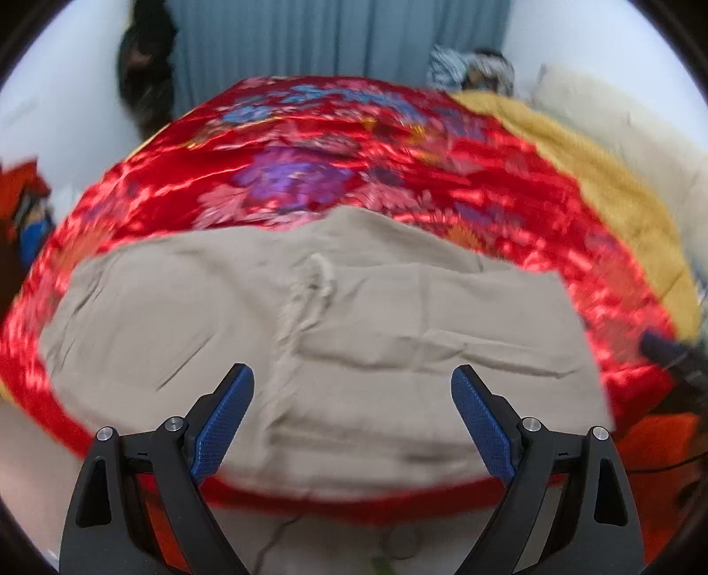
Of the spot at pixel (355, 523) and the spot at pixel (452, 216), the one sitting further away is the spot at pixel (452, 216).
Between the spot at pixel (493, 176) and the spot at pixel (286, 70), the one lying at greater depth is the spot at pixel (286, 70).
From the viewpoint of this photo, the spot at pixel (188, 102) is 177.6 cm away.
